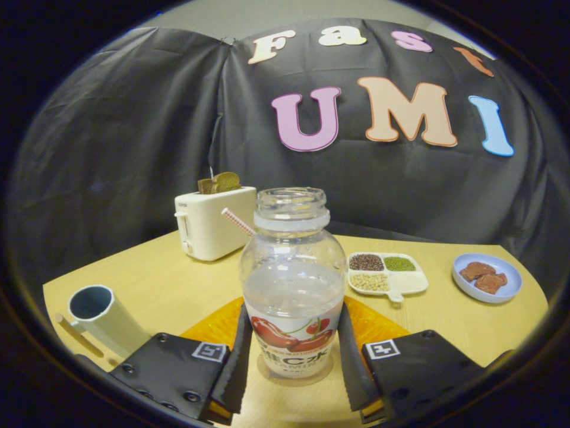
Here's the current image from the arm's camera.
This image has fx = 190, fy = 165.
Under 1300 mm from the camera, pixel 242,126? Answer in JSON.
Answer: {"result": true}
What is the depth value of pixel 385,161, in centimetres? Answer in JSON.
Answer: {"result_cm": 61.5}
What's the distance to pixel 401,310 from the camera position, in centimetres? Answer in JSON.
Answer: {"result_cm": 22.5}
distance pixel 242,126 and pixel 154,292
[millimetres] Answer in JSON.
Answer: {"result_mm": 990}
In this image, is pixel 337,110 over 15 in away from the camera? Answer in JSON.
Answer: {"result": true}
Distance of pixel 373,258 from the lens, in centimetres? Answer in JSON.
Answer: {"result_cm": 37.7}
